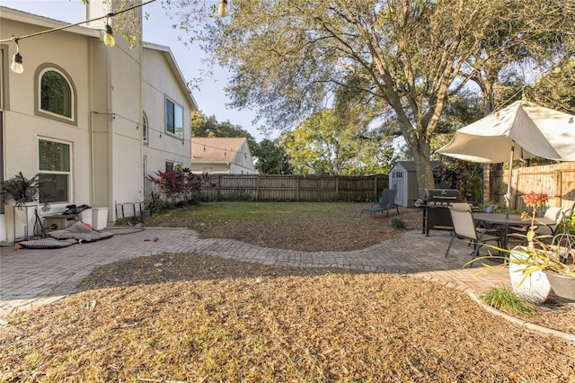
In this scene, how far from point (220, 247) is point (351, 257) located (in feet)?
8.30

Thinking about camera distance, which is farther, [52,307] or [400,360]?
[52,307]

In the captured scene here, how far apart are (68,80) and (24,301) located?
621cm

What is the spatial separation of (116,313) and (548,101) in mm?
10299

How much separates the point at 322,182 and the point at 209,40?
1154 cm

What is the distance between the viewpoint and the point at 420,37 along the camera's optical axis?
830cm

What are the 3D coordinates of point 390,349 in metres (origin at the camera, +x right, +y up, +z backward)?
(0.78, -1.20, -2.23)

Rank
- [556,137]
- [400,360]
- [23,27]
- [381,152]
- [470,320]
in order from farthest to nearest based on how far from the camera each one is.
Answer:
1. [381,152]
2. [23,27]
3. [556,137]
4. [470,320]
5. [400,360]

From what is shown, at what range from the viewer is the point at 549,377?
1.95 metres

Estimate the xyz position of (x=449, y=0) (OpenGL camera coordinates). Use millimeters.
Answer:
(3775, 4444, -6820)

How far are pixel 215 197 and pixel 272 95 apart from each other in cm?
938

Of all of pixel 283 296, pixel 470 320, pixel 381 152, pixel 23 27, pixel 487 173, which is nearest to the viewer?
pixel 470 320

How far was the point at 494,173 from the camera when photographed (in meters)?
11.0

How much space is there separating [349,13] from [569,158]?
6266mm

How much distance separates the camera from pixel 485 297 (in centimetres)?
312

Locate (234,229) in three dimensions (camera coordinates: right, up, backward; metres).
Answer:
(-1.40, -1.00, -7.68)

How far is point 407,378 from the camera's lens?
1920mm

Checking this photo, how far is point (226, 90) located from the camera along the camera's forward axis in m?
10.3

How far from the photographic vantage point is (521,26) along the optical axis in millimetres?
6742

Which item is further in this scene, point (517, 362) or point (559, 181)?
point (559, 181)

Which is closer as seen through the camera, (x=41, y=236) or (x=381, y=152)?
(x=41, y=236)

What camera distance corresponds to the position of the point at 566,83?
7.11 m

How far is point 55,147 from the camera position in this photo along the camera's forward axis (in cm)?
689
